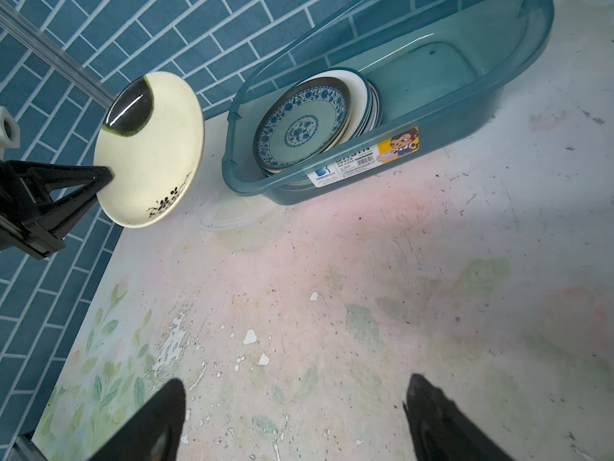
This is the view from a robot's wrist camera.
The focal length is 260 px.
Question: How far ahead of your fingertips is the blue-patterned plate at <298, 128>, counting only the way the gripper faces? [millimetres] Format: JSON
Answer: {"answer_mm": 348}

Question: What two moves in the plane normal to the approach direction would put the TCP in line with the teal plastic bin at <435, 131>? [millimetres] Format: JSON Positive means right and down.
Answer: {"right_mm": 153, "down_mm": -60}

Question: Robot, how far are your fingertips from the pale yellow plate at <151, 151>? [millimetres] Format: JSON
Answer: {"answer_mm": 292}

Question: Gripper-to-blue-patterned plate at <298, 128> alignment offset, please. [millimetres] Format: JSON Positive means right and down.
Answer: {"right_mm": 13, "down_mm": -52}

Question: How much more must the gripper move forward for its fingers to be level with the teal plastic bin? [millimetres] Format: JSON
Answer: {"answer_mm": 230}

